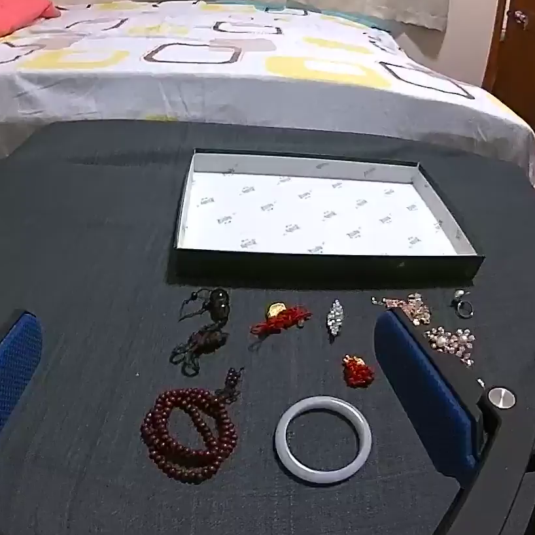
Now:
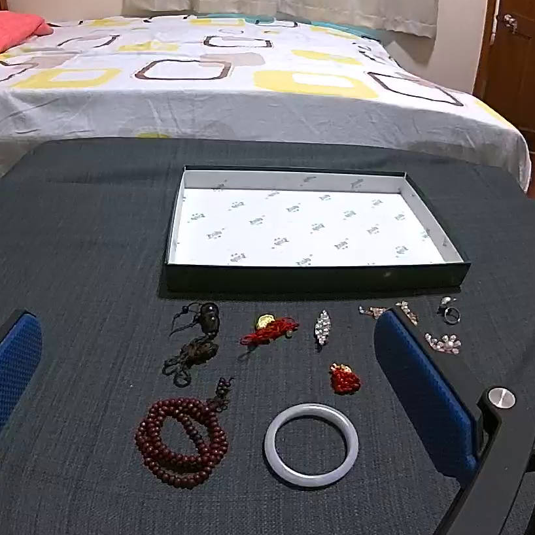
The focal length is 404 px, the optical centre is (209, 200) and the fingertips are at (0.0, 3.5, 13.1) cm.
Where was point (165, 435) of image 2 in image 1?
[172, 427]
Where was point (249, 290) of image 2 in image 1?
[260, 277]
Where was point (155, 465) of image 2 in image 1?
[161, 458]
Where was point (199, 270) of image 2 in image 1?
[209, 255]
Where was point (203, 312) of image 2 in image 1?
[213, 299]
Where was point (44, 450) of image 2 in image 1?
[48, 436]
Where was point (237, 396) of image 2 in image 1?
[248, 387]
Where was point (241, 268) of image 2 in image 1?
[251, 254]
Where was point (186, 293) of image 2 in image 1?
[196, 279]
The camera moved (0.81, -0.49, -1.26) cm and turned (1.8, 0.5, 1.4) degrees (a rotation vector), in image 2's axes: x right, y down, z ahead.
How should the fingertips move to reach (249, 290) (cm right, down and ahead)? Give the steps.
In image 1: (260, 277)
Lens distortion: too large to triangulate
Depth ≈ 38.6 cm
Right of the camera ≈ 3.9 cm
Down from the camera ≈ 8.8 cm
Offset = (right, down, depth) - fingertips = (3.9, 8.8, 38.6) - (0.0, 3.5, 13.1) = (3.9, 5.3, 25.5) cm
Between the fingers? no
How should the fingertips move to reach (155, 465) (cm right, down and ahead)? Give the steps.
In image 1: (161, 458)
Lens distortion: too large to triangulate
Depth ≈ 23.5 cm
Right of the camera ≈ -3.7 cm
Down from the camera ≈ 18.4 cm
Offset = (right, down, depth) - fingertips = (-3.7, 18.4, 23.5) - (0.0, 3.5, 13.1) = (-3.7, 14.9, 10.4) cm
Between the fingers? no
